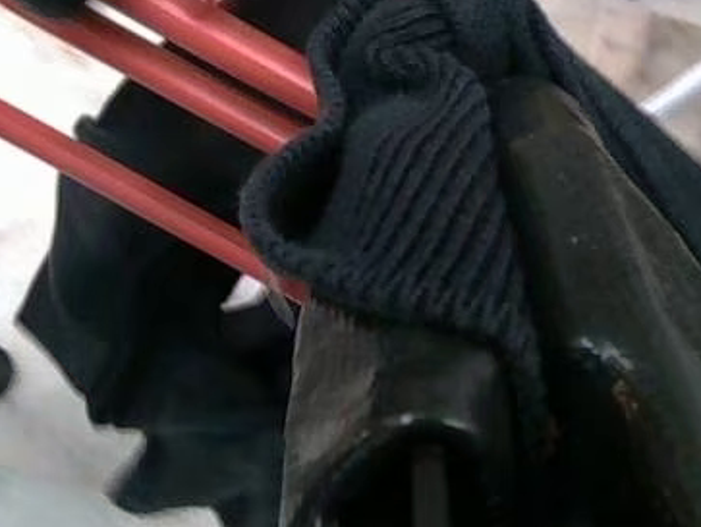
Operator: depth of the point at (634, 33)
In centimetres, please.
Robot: 108.2cm
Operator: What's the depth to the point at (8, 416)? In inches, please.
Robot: 30.7in
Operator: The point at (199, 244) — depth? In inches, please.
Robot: 6.4in
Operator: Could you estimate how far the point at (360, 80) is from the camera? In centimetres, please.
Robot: 7.7cm
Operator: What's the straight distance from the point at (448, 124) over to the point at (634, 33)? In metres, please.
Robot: 1.141m
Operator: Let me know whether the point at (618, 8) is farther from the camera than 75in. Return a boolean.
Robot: False
